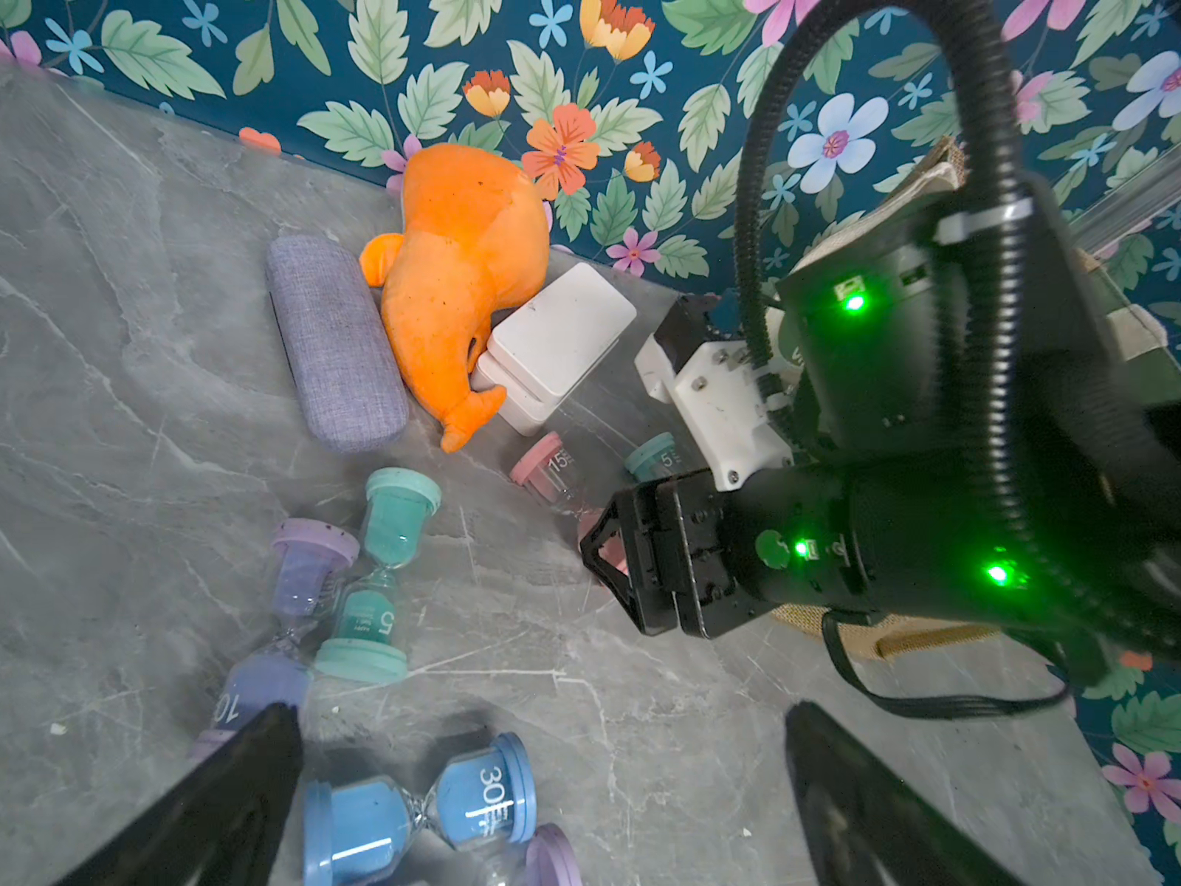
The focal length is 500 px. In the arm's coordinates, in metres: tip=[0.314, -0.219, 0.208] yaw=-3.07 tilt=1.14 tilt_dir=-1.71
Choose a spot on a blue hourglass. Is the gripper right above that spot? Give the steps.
Blue hourglass: at (418, 805)
Where the gripper would land: (389, 784)
Gap right in the image ~ 0.017 m
Gap up in the image ~ -0.007 m
Image right, in the arm's axes = (cos(yaw), sin(yaw)) = (cos(-3.07), sin(-3.07)) = (-0.997, -0.072)
Image up, in the arm's axes = (-sin(yaw), cos(yaw)) = (0.072, -0.997)
Move = gap right * image right + gap up * image up = 0.017 * (-0.997, -0.072) + (-0.007) * (0.072, -0.997) = (-0.017, 0.006) m
Goal = tip + move = (0.314, -0.219) + (-0.017, 0.006) = (0.297, -0.213) m
Distance to move = sqrt((-0.017)**2 + 0.006**2) = 0.018 m
Lined up (within 0.02 m)? 0.018 < 0.02, so yes
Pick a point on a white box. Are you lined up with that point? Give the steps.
White box: at (556, 339)
Where the gripper would land: (389, 784)
Gap right in the image ~ 0.066 m
Gap up in the image ~ 0.257 m
Image right, in the arm's axes = (cos(yaw), sin(yaw)) = (cos(-3.07), sin(-3.07)) = (-0.997, -0.072)
Image up, in the arm's axes = (-sin(yaw), cos(yaw)) = (0.072, -0.997)
Move = gap right * image right + gap up * image up = 0.066 * (-0.997, -0.072) + 0.257 * (0.072, -0.997) = (-0.047, -0.261) m
Goal = tip + move = (0.314, -0.219) + (-0.047, -0.261) = (0.267, -0.480) m
Distance to move = sqrt((-0.047)**2 + (-0.261)**2) = 0.265 m
Lined up (within 0.02 m)? 0.265 >= 0.02, so no
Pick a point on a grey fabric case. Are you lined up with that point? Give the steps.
Grey fabric case: at (334, 345)
Where the gripper would land: (389, 784)
Gap right in the image ~ -0.075 m
Gap up in the image ~ 0.207 m
Image right, in the arm's axes = (cos(yaw), sin(yaw)) = (cos(-3.07), sin(-3.07)) = (-0.997, -0.072)
Image up, in the arm's axes = (-sin(yaw), cos(yaw)) = (0.072, -0.997)
Move = gap right * image right + gap up * image up = -0.075 * (-0.997, -0.072) + 0.207 * (0.072, -0.997) = (0.090, -0.201) m
Goal = tip + move = (0.314, -0.219) + (0.090, -0.201) = (0.404, -0.420) m
Distance to move = sqrt(0.090**2 + (-0.201)**2) = 0.220 m
Lined up (within 0.02 m)? 0.220 >= 0.02, so no
